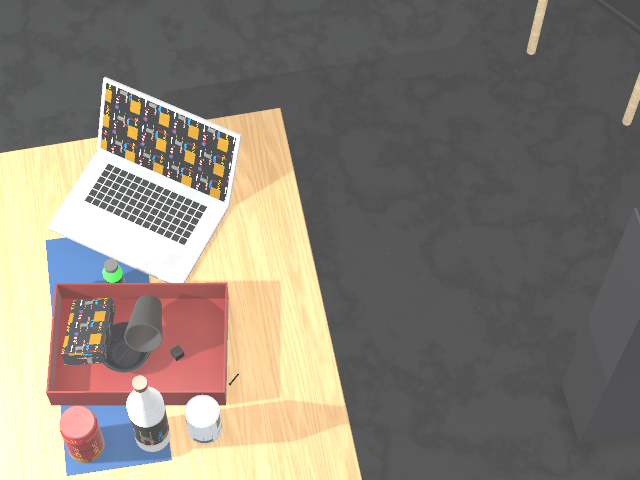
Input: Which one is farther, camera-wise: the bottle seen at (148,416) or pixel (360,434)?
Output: Pixel (360,434)
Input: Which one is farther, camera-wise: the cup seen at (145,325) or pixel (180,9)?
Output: Pixel (180,9)
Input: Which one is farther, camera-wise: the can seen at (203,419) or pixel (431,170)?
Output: Pixel (431,170)
